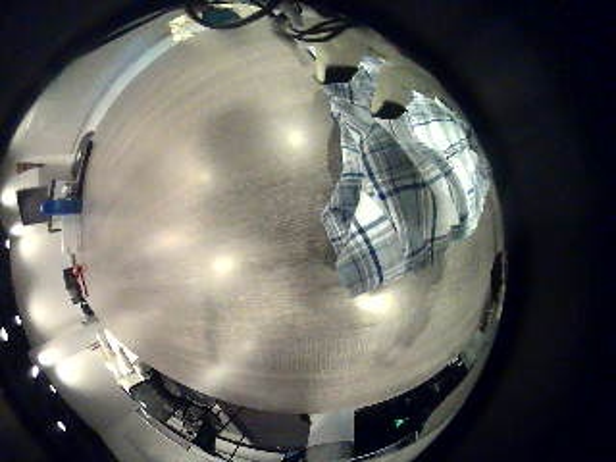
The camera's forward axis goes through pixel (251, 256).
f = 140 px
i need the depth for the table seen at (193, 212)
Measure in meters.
0.142 metres
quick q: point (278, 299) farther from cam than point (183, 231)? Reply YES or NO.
NO
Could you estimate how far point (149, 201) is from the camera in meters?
0.166 metres
